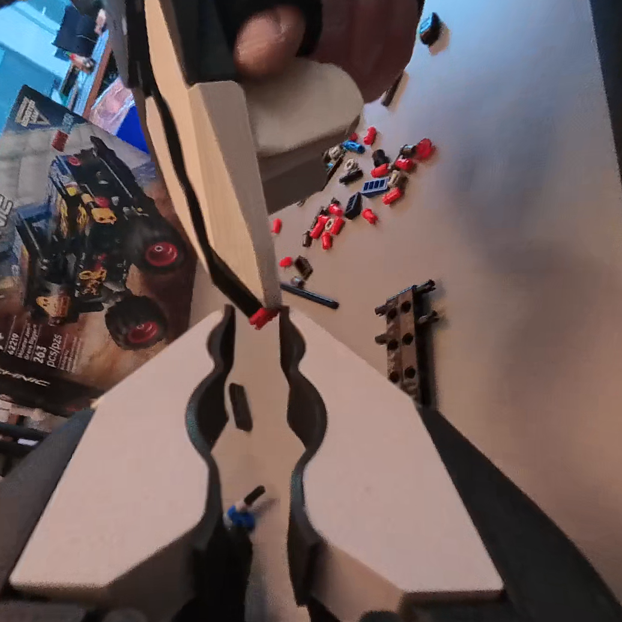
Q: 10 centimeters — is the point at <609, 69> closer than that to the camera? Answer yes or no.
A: no
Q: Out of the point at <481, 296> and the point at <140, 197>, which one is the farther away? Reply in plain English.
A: The point at <140, 197>.
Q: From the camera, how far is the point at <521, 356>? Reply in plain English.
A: Estimated at 18.4 centimeters.
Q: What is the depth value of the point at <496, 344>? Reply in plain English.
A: 19.3 centimeters or so.
